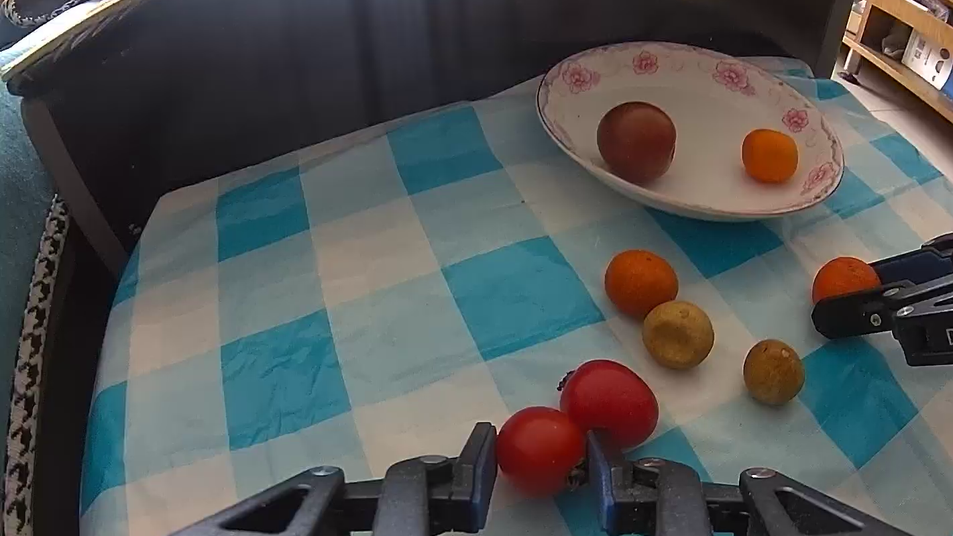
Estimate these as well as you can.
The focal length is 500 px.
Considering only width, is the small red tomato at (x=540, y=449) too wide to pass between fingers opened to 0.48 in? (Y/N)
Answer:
Y.
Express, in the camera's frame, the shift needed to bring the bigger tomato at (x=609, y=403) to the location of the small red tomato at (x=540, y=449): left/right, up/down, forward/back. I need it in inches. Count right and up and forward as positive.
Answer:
(-0.9, -0.4, -0.9)
